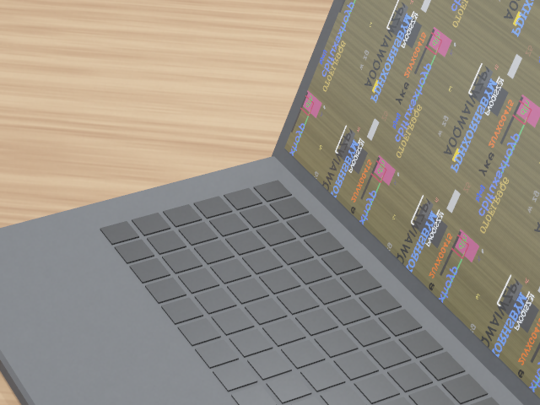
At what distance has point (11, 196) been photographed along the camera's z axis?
0.908 m

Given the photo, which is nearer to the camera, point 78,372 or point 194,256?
point 78,372

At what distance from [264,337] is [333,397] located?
5.5cm

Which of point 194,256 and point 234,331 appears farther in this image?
point 194,256

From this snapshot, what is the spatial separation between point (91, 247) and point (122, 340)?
8.0 centimetres

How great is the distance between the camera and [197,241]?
2.809 ft

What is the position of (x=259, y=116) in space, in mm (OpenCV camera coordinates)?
(-7, -54, 993)

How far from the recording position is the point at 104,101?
0.999 m

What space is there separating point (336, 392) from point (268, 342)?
5.0cm

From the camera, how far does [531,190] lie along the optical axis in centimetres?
76.3

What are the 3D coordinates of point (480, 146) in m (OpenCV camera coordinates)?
(0.105, -0.028, 0.793)

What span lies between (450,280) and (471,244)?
2.3 centimetres

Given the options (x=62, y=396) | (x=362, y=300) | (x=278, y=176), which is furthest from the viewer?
(x=278, y=176)

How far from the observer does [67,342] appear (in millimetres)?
783

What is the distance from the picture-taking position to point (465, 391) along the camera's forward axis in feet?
2.505

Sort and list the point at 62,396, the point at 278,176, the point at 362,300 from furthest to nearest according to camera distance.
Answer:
the point at 278,176 > the point at 362,300 > the point at 62,396

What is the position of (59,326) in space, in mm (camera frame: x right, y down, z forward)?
(-105, 62, 792)

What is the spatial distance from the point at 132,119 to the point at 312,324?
0.784 ft

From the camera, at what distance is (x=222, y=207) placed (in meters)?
0.884

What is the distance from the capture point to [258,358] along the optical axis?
0.777 meters

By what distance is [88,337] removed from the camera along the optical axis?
30.97 inches

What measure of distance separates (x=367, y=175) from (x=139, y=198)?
12.9 centimetres

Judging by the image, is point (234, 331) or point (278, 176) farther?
point (278, 176)
